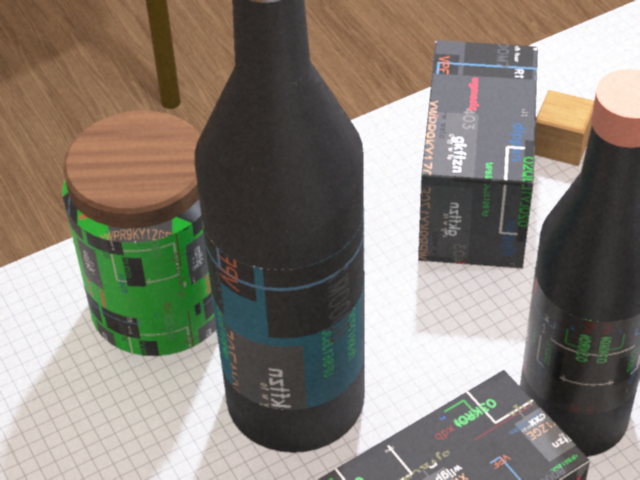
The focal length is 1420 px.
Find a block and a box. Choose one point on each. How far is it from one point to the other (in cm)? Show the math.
Block: at (563, 127), depth ≈ 86.4 cm
Box: at (478, 154), depth ≈ 79.0 cm
Gap across the image ≈ 6.3 cm
Depth gap = 86.4 - 79.0 = 7.4 cm
Straight-line distance = √(gap across the image² + depth gap²) = √(6.3² + 7.4²) = 9.7 cm
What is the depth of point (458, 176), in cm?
77.9
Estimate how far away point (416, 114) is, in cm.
91.8
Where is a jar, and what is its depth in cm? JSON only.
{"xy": [140, 232], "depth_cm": 71.6}
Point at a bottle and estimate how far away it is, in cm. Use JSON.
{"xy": [591, 282], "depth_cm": 64.0}
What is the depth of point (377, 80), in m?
2.037
